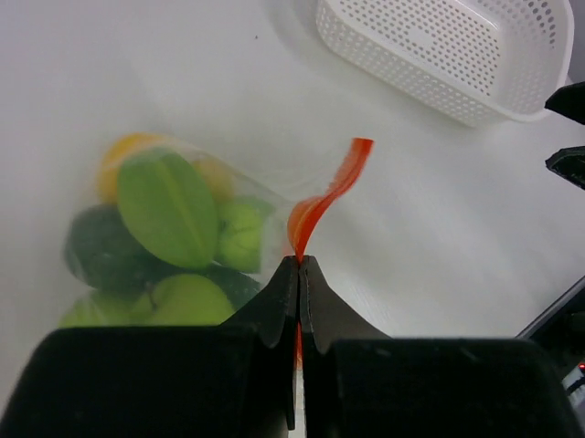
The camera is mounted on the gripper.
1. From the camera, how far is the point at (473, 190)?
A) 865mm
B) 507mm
B) 507mm
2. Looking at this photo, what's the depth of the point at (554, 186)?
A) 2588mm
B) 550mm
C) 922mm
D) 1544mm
B) 550mm
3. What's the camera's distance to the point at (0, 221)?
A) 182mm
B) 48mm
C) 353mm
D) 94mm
C) 353mm
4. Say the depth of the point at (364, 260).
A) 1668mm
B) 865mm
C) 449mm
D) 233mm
C) 449mm
